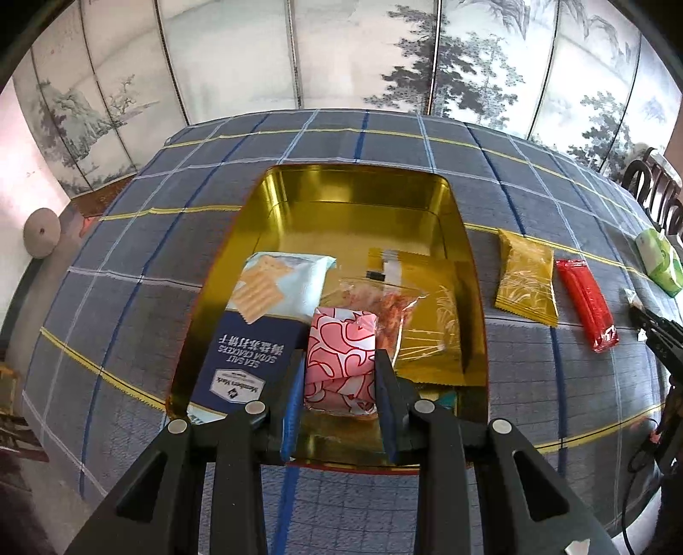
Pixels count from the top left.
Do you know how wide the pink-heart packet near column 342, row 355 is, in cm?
2.9
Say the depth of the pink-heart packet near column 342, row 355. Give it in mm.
110
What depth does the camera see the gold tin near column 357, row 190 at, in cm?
24.9
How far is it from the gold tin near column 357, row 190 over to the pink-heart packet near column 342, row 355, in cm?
19.0
